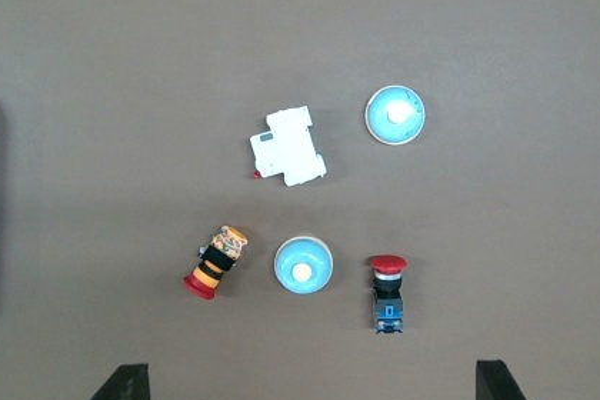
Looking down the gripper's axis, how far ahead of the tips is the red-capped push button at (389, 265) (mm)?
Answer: 417mm along the approach axis.
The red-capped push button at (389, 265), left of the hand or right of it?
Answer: right
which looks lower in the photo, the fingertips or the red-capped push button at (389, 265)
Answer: In the photo, the fingertips appear lower than the red-capped push button at (389, 265).
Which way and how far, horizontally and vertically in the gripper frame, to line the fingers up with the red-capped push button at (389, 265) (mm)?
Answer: It's 58mm to the right and 89mm down in the gripper's frame.
